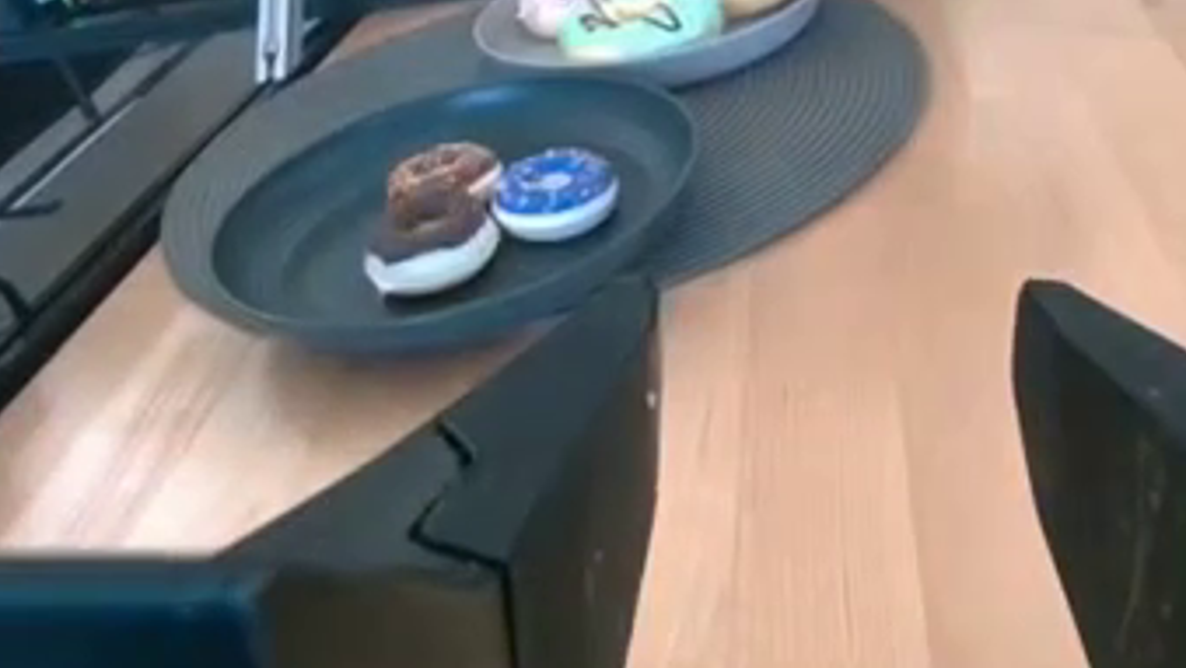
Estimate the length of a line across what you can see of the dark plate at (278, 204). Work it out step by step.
True size ≈ 22.1 cm
Opposite edges: (172, 265), (686, 179)
Size in the image = sqrt((686 - 172)^2 + (265 - 179)^2) = 521 px
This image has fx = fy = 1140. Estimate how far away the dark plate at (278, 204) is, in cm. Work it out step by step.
Distance from the camera = focal length * true size / size in the image = 1140 * 22.1 / 521 = 48.4 cm
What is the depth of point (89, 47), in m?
0.787
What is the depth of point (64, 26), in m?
0.782
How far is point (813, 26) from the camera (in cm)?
59.3
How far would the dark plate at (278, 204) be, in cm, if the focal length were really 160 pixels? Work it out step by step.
Distance from the camera = focal length * true size / size in the image = 160 * 22.1 / 521 = 6.8 cm
